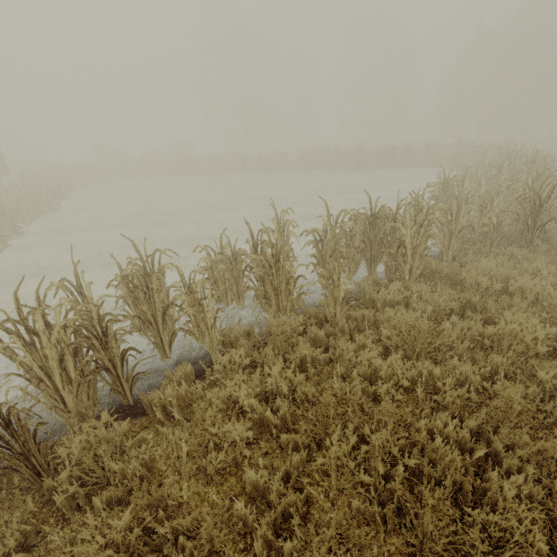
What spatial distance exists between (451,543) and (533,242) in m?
6.99

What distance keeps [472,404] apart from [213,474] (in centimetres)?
319

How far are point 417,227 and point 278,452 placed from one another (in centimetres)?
530

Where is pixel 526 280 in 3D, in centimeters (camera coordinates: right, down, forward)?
(452, 3, 518)

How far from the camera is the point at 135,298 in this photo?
434cm

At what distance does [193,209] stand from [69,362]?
47.3ft

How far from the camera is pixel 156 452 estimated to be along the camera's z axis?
3285 mm

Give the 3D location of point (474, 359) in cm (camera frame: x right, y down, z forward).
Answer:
(269, 110, 389)

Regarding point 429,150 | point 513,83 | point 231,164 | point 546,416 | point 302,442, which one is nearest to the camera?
point 302,442

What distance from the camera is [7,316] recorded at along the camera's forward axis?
121 inches

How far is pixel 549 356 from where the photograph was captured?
4.19 m

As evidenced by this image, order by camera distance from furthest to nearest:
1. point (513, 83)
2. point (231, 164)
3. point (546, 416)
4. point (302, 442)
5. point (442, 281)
1. point (513, 83)
2. point (231, 164)
3. point (442, 281)
4. point (546, 416)
5. point (302, 442)

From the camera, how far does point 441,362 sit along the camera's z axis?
4.23 meters

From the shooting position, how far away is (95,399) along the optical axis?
13.1ft

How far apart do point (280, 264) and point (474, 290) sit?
356 cm

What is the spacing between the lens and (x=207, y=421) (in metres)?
3.13

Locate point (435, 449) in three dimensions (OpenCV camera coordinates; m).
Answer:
(1.57, 1.71, 2.84)

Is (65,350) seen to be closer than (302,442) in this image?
No

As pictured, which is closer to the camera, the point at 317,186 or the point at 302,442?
the point at 302,442

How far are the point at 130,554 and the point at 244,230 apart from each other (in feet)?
36.4

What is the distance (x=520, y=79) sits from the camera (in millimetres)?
31043

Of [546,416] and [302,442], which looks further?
[546,416]

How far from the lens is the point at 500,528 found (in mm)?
2306
